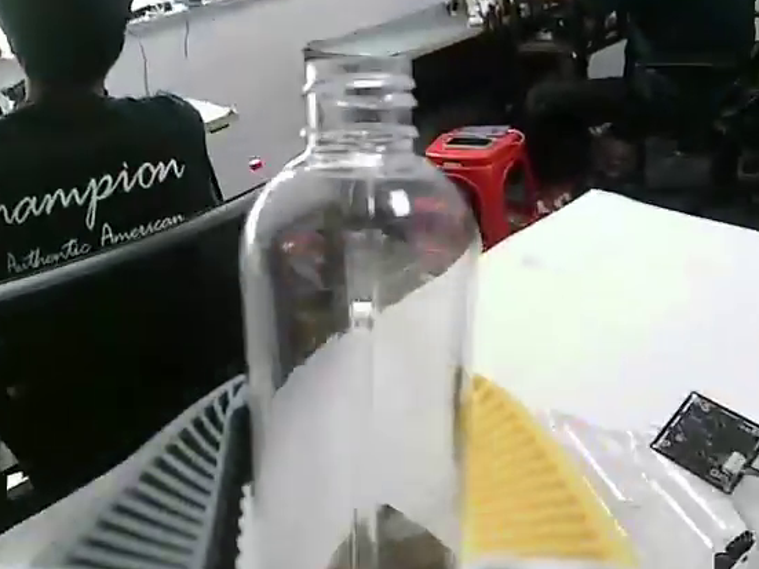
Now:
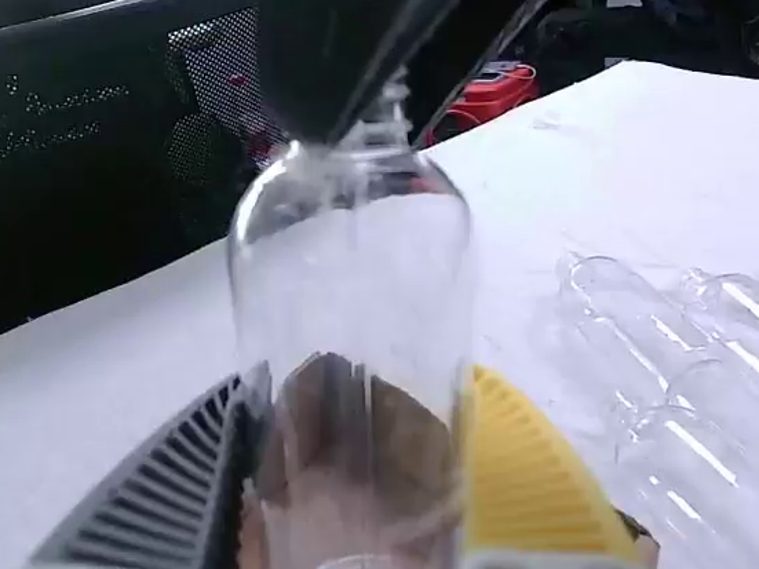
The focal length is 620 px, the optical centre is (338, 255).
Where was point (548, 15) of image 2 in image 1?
[535, 86]
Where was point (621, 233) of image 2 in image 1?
[583, 376]
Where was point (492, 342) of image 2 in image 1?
hidden
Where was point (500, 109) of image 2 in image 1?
[494, 175]
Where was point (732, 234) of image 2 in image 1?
[661, 381]
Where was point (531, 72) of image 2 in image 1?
[519, 137]
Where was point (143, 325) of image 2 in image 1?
hidden
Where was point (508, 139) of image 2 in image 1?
[500, 274]
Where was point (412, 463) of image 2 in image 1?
out of view
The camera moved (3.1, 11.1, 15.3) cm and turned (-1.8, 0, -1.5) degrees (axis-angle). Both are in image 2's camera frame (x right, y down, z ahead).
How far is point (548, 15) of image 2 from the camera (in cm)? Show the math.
In image 1: (535, 86)
Lens distortion: small
Corrected for the turn = (535, 86) rotated by (1.8, 0, 1.5) degrees = (541, 70)
Parallax in y = 70 - 15 = 55 px
Pixels from centre = 70 - 255 = -185 px
Depth = (focal length · move down - pixels from centre · move ahead) / parallax = (620 · 11.1 - (-185) · 15.3) / 55 = (6882 - (-2830.5)) / 55 = 9712.5 / 55 = 176.6 cm
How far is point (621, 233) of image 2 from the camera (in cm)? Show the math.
In image 1: (583, 376)
Lens distortion: small
Corrected for the turn = (583, 376) rotated by (1.8, 0, 1.5) degrees = (579, 362)
Parallax in y = 362 - 233 = 129 px
Pixels from centre = 362 - 255 = 107 px
Depth = (focal length · move down - pixels from centre · move ahead) / parallax = (620 · 11.1 - 107 · 15.3) / 129 = (6882 - 1637.1) / 129 = 5244.9 / 129 = 40.7 cm
